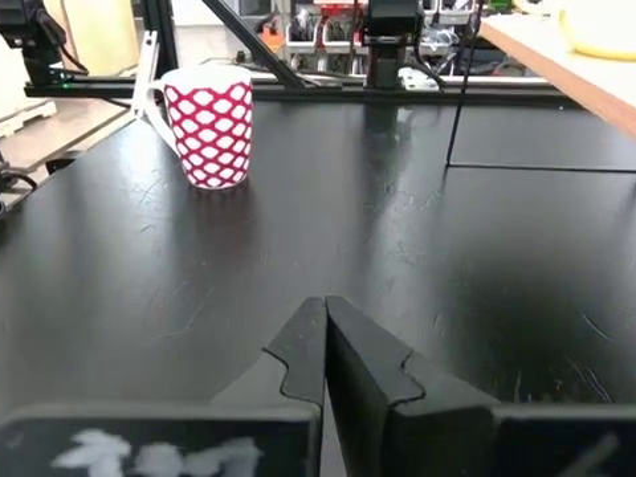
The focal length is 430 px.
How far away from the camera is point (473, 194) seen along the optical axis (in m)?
0.446

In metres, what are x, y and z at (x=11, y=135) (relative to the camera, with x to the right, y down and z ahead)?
(-2.168, -0.728, 2.803)

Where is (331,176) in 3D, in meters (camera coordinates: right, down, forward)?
(0.014, -0.068, 0.474)

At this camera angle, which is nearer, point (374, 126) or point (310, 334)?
point (310, 334)

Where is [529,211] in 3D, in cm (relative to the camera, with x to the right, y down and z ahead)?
(19.7, -2.5, 41.8)

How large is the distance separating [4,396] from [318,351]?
0.798 feet

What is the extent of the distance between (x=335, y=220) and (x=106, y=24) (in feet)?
12.860

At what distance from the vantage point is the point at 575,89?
23.3 centimetres

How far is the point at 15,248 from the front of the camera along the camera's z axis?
1.126 ft

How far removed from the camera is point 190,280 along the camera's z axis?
1.038 ft

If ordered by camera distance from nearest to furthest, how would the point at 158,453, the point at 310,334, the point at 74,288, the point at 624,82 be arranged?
the point at 158,453 < the point at 310,334 < the point at 624,82 < the point at 74,288

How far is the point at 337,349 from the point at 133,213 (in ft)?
1.196

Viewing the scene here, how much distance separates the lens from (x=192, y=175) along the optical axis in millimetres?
430

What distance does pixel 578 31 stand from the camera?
0.867 feet

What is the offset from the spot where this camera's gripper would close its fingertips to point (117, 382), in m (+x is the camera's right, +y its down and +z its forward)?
(-0.117, 0.064, 0.126)

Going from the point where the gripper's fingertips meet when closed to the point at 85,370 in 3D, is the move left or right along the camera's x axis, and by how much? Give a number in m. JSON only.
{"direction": "left", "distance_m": 0.140}

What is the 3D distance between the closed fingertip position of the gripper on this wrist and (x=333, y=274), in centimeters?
21.8

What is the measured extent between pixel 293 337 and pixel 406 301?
0.237m

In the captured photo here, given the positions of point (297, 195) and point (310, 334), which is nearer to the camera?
point (310, 334)

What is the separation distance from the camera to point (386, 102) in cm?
71.4

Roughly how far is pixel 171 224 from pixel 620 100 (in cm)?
32.7

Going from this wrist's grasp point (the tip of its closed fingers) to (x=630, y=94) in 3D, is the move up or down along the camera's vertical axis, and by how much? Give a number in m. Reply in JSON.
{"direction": "up", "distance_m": 0.082}

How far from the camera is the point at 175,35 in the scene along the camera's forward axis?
71.2 cm

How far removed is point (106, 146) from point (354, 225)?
366mm

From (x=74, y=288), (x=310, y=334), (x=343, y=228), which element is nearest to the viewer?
(x=310, y=334)

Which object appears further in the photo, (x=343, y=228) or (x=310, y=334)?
(x=343, y=228)

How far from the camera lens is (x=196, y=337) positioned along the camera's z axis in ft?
0.879
